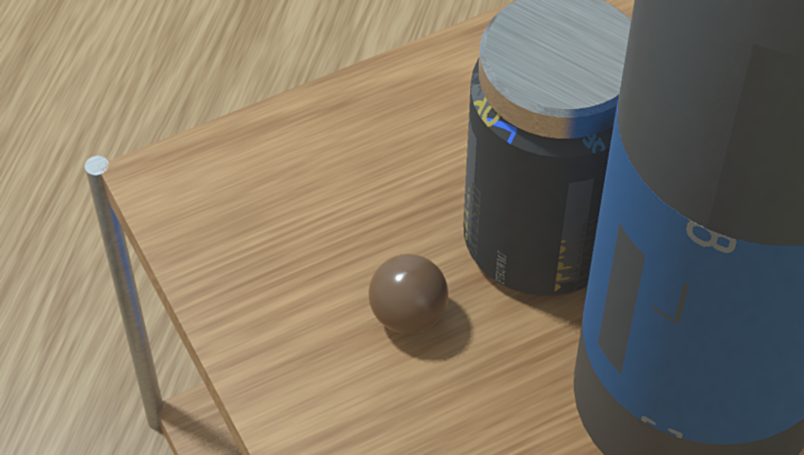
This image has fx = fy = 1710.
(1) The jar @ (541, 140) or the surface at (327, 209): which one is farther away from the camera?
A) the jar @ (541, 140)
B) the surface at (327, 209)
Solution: B
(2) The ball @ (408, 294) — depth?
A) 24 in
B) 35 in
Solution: A
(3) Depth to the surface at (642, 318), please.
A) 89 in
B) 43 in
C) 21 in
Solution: C
